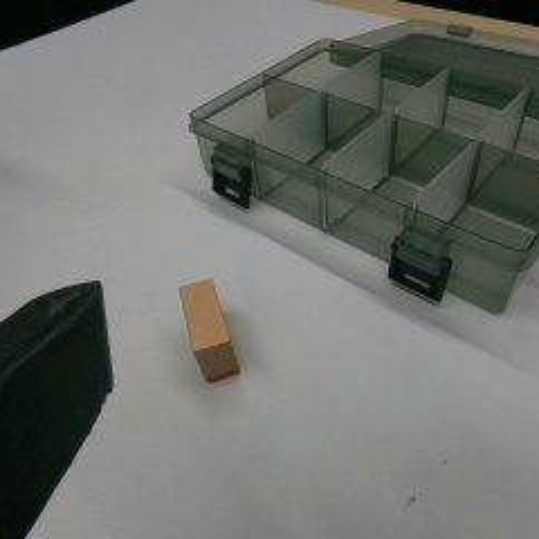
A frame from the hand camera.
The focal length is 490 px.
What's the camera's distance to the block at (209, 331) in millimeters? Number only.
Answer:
192
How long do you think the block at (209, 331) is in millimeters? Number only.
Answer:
40
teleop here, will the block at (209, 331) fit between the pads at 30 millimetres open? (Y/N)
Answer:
Y.
